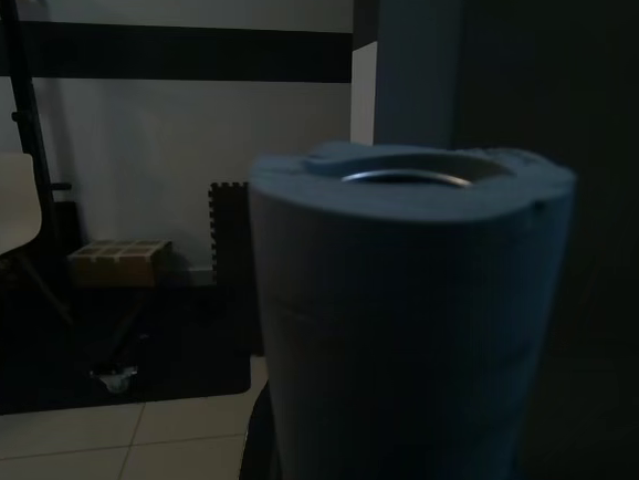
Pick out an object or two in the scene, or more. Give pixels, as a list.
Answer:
- white chair (8,231)

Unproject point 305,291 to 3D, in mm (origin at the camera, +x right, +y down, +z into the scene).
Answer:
(-2, 9, 74)

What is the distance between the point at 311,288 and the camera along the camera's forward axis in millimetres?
73

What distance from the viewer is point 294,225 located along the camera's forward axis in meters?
0.069

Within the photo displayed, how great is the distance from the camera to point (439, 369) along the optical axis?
0.229 feet

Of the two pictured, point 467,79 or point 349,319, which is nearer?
point 349,319

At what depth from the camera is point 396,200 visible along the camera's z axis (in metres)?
0.067

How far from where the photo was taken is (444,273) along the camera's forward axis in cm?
6.5

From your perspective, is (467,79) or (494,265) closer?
(494,265)

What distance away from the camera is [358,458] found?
3.00 inches

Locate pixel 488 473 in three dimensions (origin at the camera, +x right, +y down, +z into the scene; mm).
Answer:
(33, 46, 88)

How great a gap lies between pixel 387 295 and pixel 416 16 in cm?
61.7

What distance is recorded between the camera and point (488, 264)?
6.7 centimetres

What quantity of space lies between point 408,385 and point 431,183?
4.2cm

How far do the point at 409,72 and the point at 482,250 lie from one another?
601 millimetres

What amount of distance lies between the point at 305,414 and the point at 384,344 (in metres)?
0.022

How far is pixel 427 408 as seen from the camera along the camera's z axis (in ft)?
0.237

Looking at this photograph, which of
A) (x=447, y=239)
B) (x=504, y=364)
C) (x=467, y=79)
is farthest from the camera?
(x=467, y=79)
